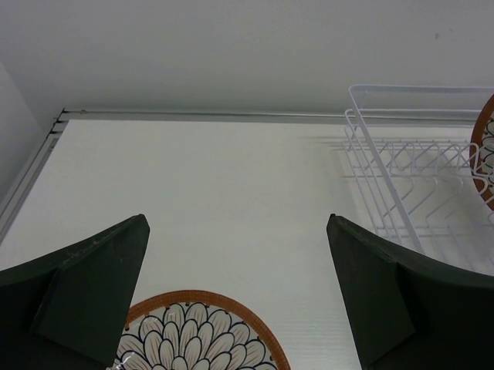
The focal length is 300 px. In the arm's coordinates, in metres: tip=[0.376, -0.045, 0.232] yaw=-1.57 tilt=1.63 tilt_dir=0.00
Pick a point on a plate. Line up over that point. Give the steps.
Plate: pixel (184, 329)
Where the gripper would land: (231, 347)
Error right in the image ≈ -0.049 m
Error up in the image ≈ 0.016 m
Image right, in the arm's axes = (cos(yaw), sin(yaw)) = (cos(-1.57), sin(-1.57)) = (0.001, -1.000)
Image up, in the arm's axes = (-sin(yaw), cos(yaw)) = (1.000, 0.001)
Move = error right × image right + error up × image up = -0.049 × (0.001, -1.000) + 0.016 × (1.000, 0.001) = (0.016, 0.049) m
Target = tip + move = (0.376, -0.045) + (0.016, 0.049) = (0.392, 0.004) m
Length of the move = √(0.016² + 0.049²) = 0.052 m
Lined up before the move (within 0.02 m)? 0.052 ≥ 0.02, so no
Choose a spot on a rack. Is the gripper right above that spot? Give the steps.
Rack: pixel (414, 175)
Where the gripper would land: (231, 347)
Error right in the image ≈ 0.285 m
Error up in the image ≈ 0.253 m
Image right, in the arm's axes = (cos(yaw), sin(yaw)) = (cos(-1.57), sin(-1.57)) = (0.001, -1.000)
Image up, in the arm's axes = (-sin(yaw), cos(yaw)) = (1.000, 0.001)
Move = error right × image right + error up × image up = 0.285 × (0.001, -1.000) + 0.253 × (1.000, 0.001) = (0.253, -0.285) m
Target = tip + move = (0.376, -0.045) + (0.253, -0.285) = (0.629, -0.330) m
Length of the move = √(0.253² + (-0.285)²) = 0.381 m
Lined up (within 0.02 m)? 0.381 ≥ 0.02, so no
